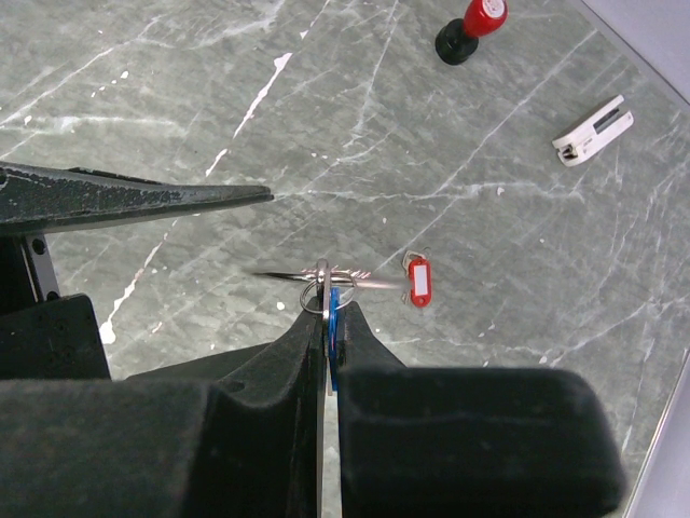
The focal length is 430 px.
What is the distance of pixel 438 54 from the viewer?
447 millimetres

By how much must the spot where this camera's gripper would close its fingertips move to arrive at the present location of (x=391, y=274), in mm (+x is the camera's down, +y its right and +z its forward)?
(2, 42, 274)

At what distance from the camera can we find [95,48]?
0.352m

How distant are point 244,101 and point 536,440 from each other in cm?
40.4

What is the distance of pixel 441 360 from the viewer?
1.428ft

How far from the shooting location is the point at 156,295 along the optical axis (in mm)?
359

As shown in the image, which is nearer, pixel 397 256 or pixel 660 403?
pixel 397 256

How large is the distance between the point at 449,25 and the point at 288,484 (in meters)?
0.471

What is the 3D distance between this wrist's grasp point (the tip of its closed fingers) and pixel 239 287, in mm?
250

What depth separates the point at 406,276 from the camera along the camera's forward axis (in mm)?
428

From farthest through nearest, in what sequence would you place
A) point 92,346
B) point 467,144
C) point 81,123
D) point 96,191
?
1. point 467,144
2. point 81,123
3. point 92,346
4. point 96,191

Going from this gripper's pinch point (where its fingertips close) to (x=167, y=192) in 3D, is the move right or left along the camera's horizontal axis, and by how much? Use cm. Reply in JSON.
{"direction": "left", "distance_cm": 5.4}

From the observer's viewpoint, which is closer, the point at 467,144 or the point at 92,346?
the point at 92,346

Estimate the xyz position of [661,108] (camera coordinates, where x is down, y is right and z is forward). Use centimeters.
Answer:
(-19.0, 39.8, 54.2)

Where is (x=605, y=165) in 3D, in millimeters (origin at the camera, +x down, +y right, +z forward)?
(-109, 306, 510)

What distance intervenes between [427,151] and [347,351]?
1.236 feet

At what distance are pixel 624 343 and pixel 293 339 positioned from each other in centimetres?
53.9

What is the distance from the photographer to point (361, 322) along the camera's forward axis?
118mm

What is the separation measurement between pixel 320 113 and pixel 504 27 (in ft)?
0.800

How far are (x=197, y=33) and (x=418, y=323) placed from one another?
0.341m

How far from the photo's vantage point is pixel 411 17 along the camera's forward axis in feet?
1.443

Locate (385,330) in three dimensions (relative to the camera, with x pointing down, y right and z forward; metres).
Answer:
(0.074, 0.032, 0.418)

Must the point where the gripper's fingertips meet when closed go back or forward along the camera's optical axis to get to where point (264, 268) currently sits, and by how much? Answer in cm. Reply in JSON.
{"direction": "forward", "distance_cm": 23.7}

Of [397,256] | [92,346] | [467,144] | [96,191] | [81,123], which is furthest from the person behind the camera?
[467,144]

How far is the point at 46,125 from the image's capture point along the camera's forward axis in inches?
13.36

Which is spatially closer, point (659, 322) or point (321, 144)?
point (321, 144)

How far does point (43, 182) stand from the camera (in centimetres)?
11.1
